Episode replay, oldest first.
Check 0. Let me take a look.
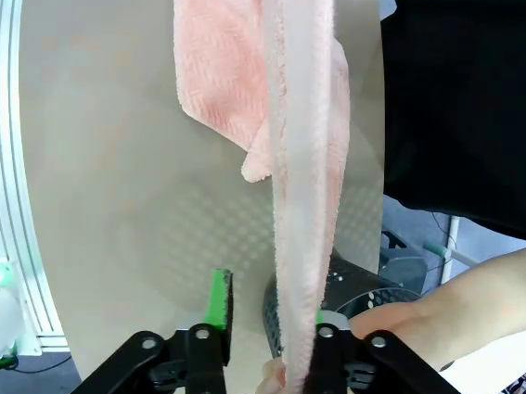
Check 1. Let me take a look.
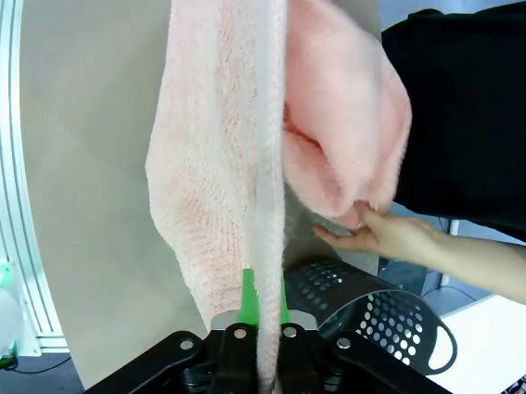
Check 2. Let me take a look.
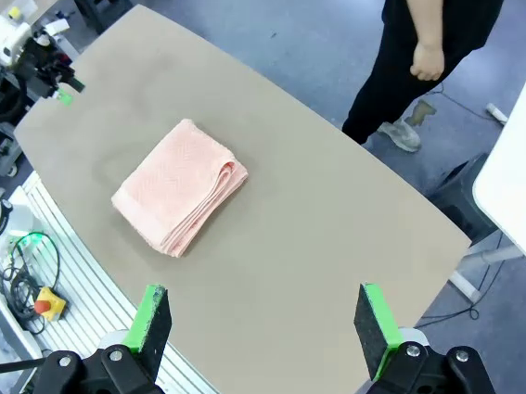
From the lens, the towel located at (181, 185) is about 685 millimetres away.
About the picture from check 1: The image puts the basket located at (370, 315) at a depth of 580 millimetres.
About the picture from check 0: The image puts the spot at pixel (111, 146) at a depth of 453 millimetres.
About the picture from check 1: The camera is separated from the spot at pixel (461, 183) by 449 millimetres.
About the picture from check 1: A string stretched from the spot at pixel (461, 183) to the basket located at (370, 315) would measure 293 millimetres.
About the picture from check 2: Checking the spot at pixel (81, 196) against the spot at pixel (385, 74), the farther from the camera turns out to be the spot at pixel (385, 74).
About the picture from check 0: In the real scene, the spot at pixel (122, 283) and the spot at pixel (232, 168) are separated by 256 millimetres, point to point.
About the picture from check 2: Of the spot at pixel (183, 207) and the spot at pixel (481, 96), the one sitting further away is the spot at pixel (481, 96).
